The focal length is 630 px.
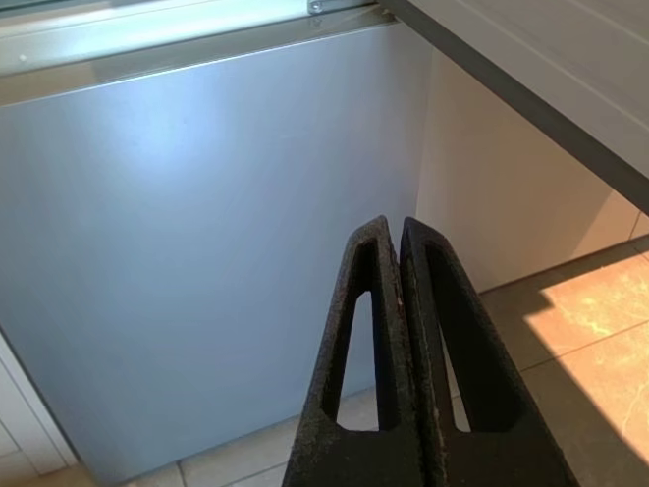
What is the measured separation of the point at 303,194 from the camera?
0.891 metres

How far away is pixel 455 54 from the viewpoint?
0.660m

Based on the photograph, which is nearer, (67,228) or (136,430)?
(67,228)

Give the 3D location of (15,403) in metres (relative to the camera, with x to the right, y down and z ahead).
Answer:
(-0.500, 0.259, 1.032)

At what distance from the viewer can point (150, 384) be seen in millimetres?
1017

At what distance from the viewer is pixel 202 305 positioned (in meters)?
0.952

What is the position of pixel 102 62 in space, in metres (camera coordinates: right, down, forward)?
(-0.247, -0.201, 0.717)

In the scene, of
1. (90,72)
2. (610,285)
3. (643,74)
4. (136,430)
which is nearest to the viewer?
(643,74)

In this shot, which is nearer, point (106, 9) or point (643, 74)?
point (643, 74)

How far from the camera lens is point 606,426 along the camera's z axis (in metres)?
1.256

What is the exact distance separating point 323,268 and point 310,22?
1.240ft

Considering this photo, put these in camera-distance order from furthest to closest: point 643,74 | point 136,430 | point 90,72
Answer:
point 136,430, point 90,72, point 643,74

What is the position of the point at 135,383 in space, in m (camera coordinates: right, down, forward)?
(-0.298, 0.220, 1.001)

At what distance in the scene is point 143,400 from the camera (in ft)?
3.396

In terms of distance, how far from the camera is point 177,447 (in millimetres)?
1158

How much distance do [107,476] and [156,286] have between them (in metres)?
0.458

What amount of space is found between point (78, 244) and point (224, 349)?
1.073ft

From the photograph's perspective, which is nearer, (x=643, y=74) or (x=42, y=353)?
(x=643, y=74)

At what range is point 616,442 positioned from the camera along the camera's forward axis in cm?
123.1

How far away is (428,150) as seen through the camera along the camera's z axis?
0.969 meters

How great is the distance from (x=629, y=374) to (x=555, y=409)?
205mm

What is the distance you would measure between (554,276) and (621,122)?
1.135 meters

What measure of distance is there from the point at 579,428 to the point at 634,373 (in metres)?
0.202
